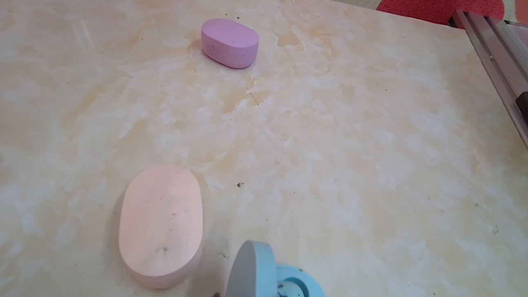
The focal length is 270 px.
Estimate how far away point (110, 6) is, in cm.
32.3
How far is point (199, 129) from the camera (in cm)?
21.2
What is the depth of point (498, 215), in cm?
18.8
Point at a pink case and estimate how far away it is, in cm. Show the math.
Pixel: (228, 40)
Edges: (201, 32), (256, 54)
Size in pixels = √((256 − 201)² + (54 − 32)²) = 59 px
Actual size ≈ 5.6 cm
Depth = focal length × actual size / size in pixels = 270 × 5.6 / 59 = 25.6 cm
